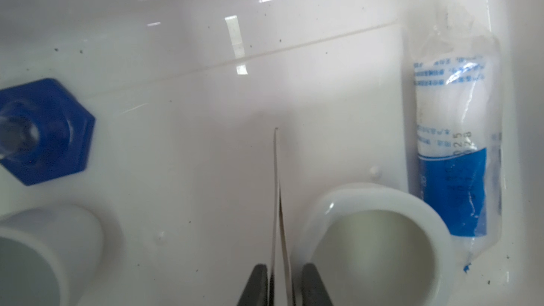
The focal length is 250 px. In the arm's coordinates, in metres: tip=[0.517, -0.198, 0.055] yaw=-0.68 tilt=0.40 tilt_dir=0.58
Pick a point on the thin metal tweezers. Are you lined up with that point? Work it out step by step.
Thin metal tweezers: at (280, 223)
Going straight down, the gripper lands at: (274, 235)
Gap right in the image ≈ 0.003 m
Gap up in the image ≈ 0.006 m
Image right, in the arm's axes = (cos(yaw), sin(yaw)) = (cos(-0.68), sin(-0.68)) = (0.778, -0.629)
Image up, in the arm's axes = (-sin(yaw), cos(yaw)) = (0.629, 0.778)
Move = gap right × image right + gap up × image up = 0.003 × (0.778, -0.629) + 0.006 × (0.629, 0.778) = (0.006, 0.003) m
Target = tip + move = (0.517, -0.198) + (0.006, 0.003) = (0.523, -0.195) m
Distance to move = √(0.006² + 0.003²) = 0.007 m
Lined up (within 0.02 m)? 0.007 < 0.02, so yes
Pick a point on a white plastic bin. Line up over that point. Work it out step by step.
White plastic bin: at (200, 98)
Going straight down, the gripper lands at: (274, 235)
Gap right in the image ≈ -0.034 m
Gap up in the image ≈ 0.065 m
Image right, in the arm's axes = (cos(yaw), sin(yaw)) = (cos(-0.68), sin(-0.68)) = (0.778, -0.629)
Image up, in the arm's axes = (-sin(yaw), cos(yaw)) = (0.629, 0.778)
Move = gap right × image right + gap up × image up = -0.034 × (0.778, -0.629) + 0.065 × (0.629, 0.778) = (0.014, 0.072) m
Target = tip + move = (0.517, -0.198) + (0.014, 0.072) = (0.531, -0.126) m
Distance to move = √(0.014² + 0.072²) = 0.073 m
Lined up before the move (within 0.02 m)? 0.073 ≥ 0.02, so no
